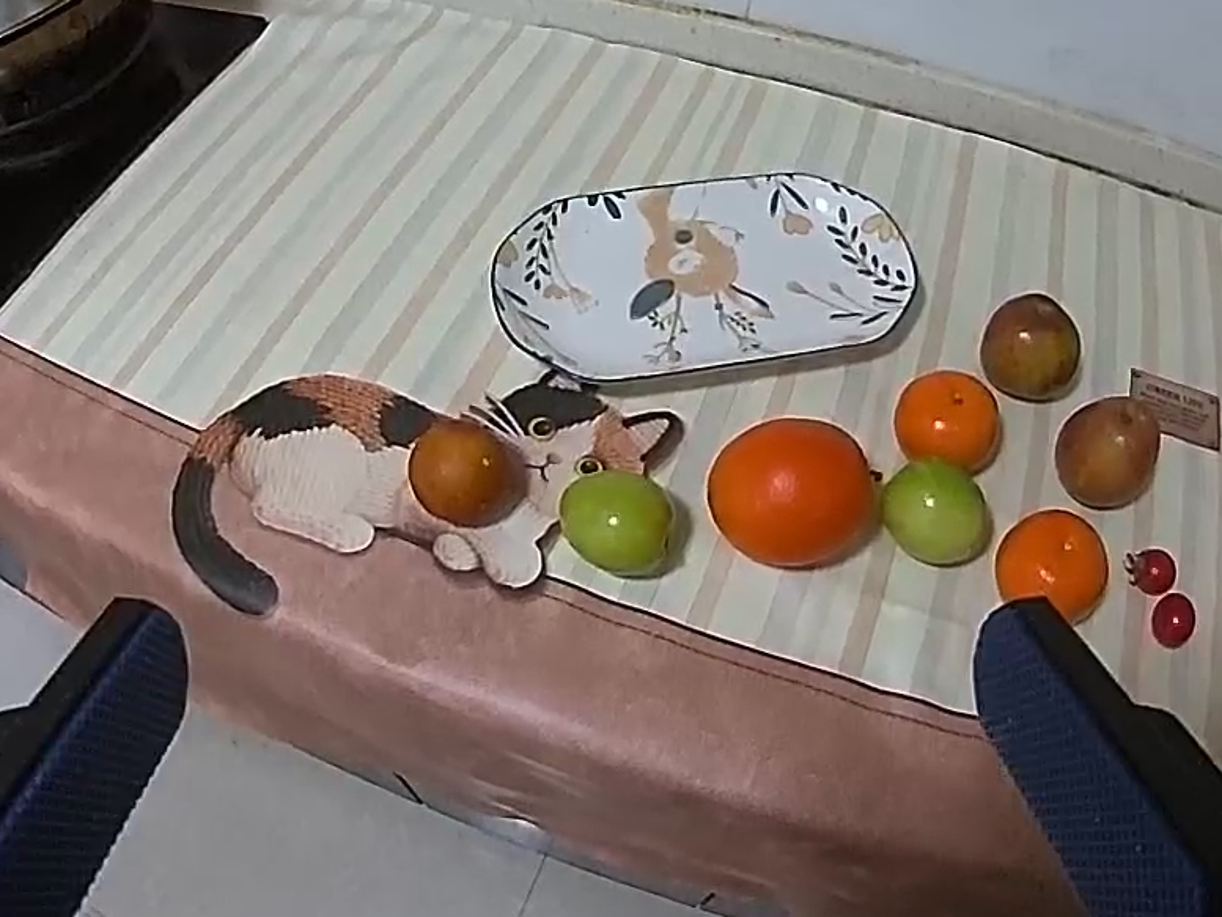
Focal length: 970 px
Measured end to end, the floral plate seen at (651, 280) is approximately 28 cm.
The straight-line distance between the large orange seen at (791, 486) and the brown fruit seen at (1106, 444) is 20 cm.
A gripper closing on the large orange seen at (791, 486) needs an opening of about 9 cm.
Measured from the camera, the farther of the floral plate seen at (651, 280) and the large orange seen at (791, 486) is the floral plate.
